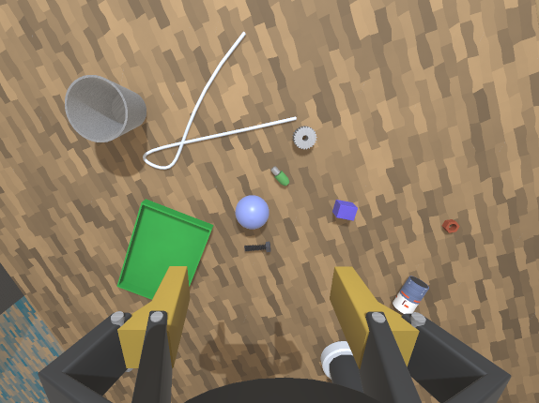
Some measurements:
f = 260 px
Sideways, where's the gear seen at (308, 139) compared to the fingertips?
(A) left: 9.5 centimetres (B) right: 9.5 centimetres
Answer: B
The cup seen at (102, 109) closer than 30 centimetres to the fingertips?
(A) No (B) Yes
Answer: A
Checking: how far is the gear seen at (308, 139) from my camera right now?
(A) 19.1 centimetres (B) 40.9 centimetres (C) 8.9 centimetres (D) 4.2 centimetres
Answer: B
